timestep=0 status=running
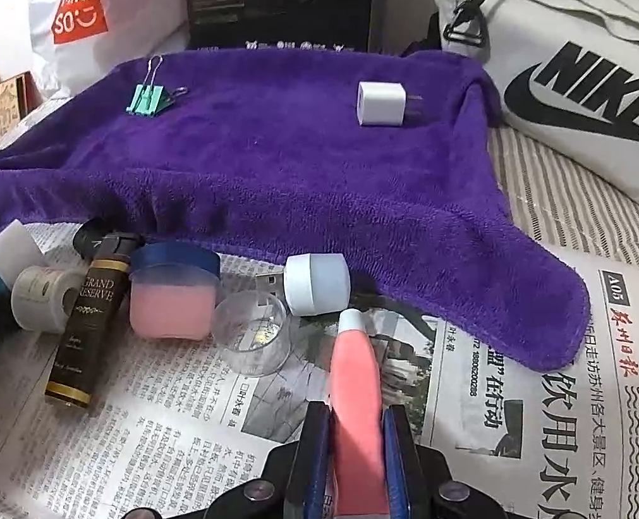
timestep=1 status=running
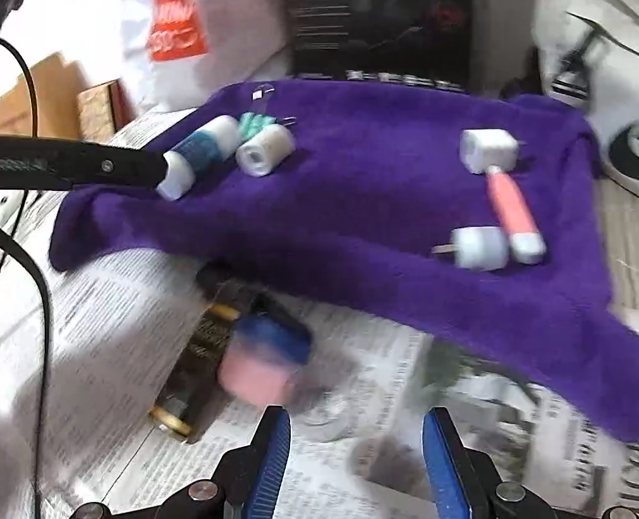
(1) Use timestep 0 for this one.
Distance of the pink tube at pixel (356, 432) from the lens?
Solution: 10.4 centimetres
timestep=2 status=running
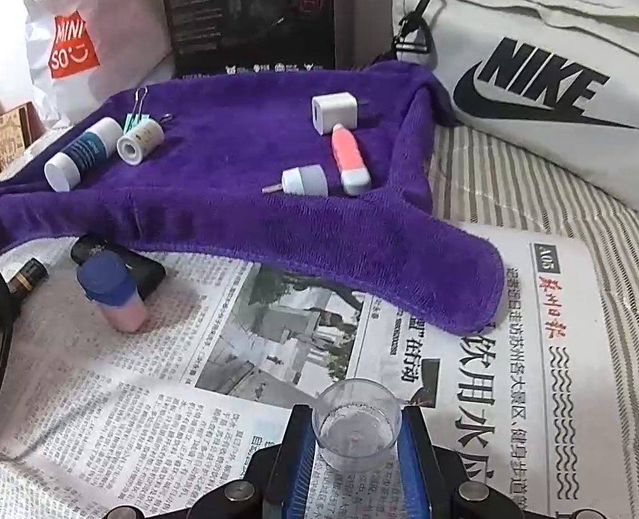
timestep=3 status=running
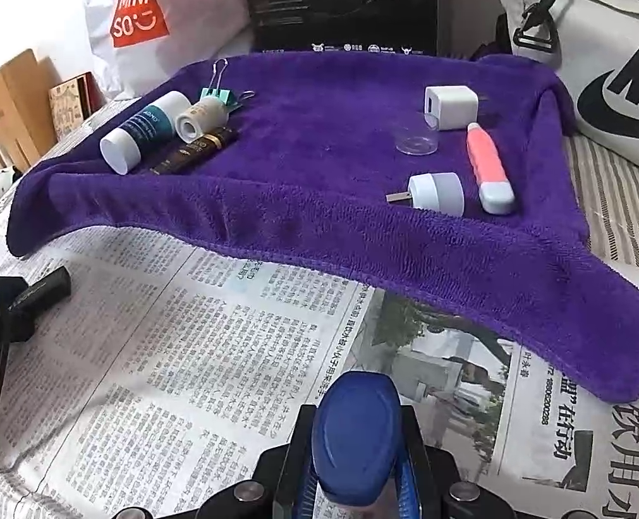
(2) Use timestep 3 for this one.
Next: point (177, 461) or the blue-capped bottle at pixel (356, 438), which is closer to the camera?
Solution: The blue-capped bottle at pixel (356, 438)
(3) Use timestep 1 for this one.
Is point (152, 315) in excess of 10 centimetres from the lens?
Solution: Yes
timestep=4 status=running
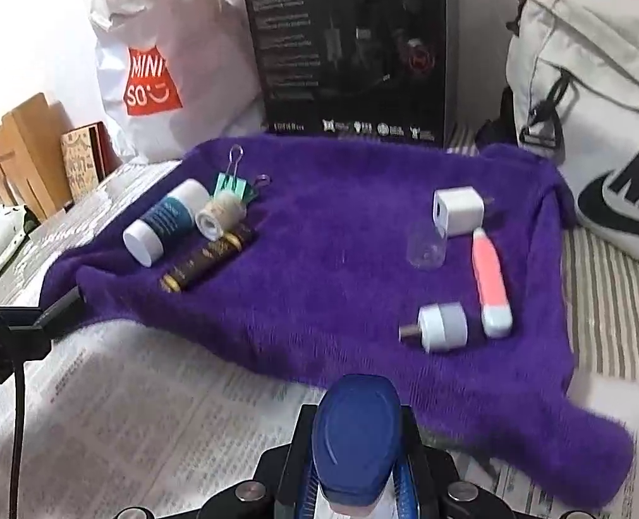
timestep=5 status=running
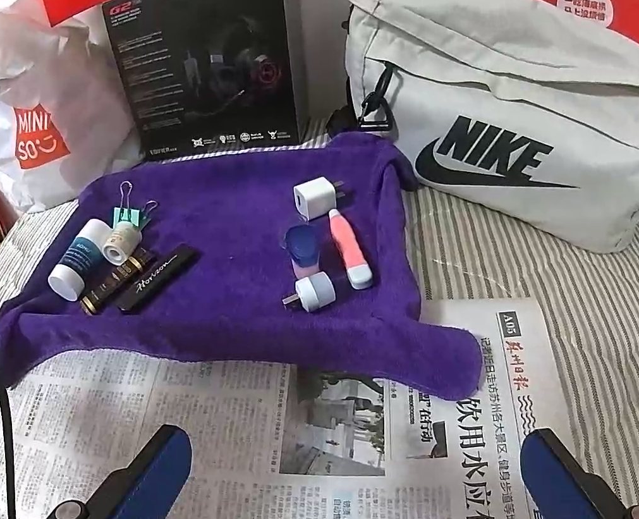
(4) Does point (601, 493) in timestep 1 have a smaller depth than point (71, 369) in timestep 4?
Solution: Yes
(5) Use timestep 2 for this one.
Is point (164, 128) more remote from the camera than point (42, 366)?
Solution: Yes
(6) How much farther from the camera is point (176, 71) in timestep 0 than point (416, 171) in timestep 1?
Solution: 6.1 centimetres
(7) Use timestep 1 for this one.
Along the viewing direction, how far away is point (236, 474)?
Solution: 7.9 centimetres
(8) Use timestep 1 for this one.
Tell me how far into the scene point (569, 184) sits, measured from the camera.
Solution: 20.5 centimetres
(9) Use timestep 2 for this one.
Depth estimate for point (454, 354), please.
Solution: 14.9 centimetres
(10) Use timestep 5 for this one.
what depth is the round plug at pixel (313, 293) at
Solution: 25.7 centimetres
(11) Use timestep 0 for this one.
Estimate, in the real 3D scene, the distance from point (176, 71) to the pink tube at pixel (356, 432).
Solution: 35.6 centimetres
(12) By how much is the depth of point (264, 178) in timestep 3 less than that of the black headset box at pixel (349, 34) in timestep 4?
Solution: 11.5 centimetres
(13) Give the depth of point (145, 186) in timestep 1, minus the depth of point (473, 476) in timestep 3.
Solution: 8.2 centimetres
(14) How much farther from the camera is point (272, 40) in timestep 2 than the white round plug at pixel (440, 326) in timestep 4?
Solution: 20.9 centimetres
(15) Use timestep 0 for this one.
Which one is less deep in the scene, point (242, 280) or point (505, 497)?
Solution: Point (505, 497)
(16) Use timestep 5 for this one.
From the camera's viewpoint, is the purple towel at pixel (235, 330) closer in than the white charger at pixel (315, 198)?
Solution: Yes
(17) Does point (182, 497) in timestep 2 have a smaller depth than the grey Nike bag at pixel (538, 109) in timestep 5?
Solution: Yes
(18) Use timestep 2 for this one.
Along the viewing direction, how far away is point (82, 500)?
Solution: 10.7 centimetres
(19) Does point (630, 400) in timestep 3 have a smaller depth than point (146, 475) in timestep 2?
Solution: Yes
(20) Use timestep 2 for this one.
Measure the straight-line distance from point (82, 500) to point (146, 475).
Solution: 3.1 centimetres
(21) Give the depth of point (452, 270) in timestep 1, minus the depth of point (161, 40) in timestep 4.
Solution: -18.0 centimetres
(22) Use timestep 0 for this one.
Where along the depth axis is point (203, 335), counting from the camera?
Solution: 13.9 centimetres
